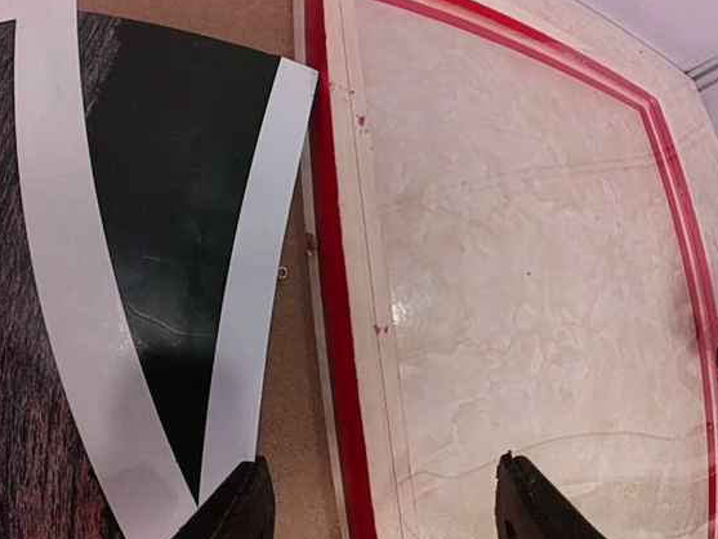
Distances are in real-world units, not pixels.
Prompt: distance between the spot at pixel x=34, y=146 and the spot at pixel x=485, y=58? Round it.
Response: 9 inches

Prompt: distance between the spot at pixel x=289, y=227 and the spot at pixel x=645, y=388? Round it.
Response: 9 inches

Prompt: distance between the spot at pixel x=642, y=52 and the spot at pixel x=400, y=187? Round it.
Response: 16 inches

